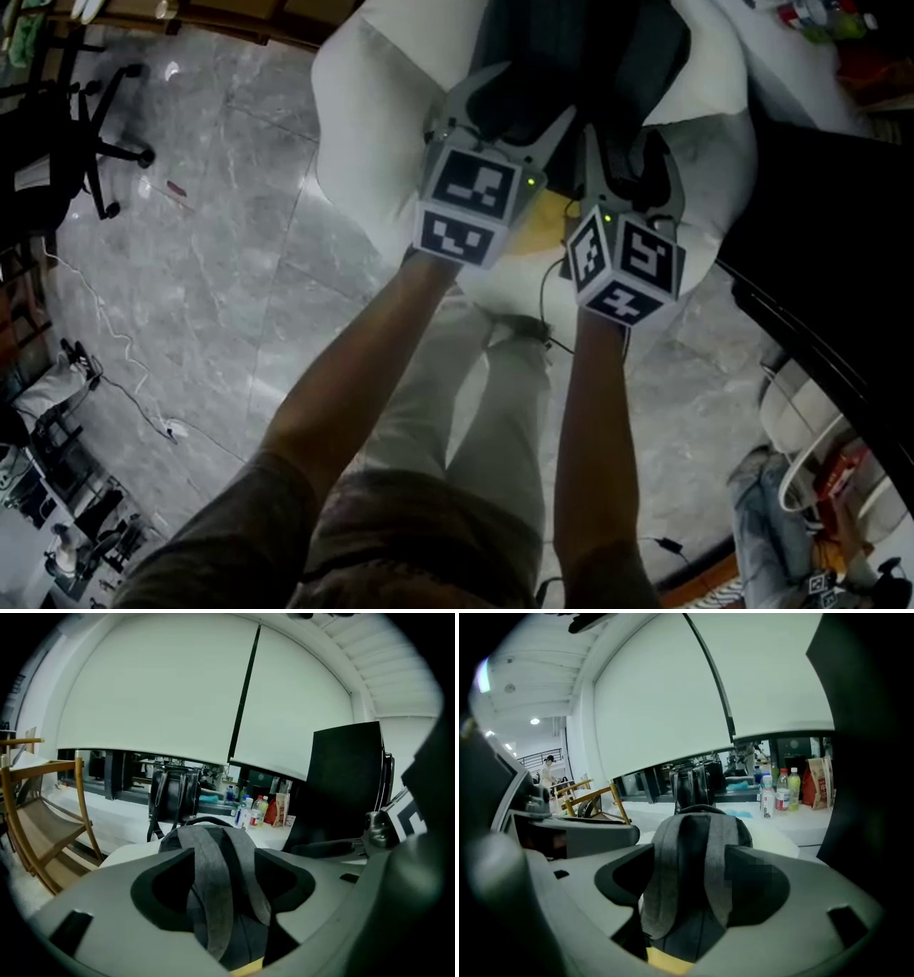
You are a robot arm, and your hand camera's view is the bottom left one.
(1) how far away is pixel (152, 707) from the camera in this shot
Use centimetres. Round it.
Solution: 44
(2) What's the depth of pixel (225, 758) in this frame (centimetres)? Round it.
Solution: 61
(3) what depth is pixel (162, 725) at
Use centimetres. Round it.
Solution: 49
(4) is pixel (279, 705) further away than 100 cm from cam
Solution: No
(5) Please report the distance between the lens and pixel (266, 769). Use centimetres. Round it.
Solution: 69
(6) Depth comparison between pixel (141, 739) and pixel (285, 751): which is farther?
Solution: pixel (285, 751)
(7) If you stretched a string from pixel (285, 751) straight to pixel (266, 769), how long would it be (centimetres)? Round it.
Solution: 21
